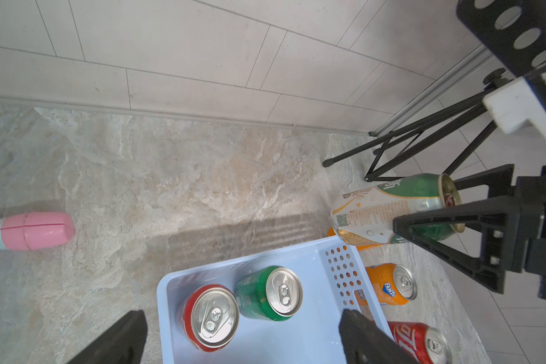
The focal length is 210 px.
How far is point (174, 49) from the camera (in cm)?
35.6
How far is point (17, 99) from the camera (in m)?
0.342
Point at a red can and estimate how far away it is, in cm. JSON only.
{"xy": [207, 315], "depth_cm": 21.9}
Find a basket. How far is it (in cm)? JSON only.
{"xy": [293, 347], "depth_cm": 34.6}
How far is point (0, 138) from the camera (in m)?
0.314
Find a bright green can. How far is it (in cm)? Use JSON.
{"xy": [268, 292], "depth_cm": 25.4}
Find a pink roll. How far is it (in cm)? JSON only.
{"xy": [36, 230], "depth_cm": 25.1}
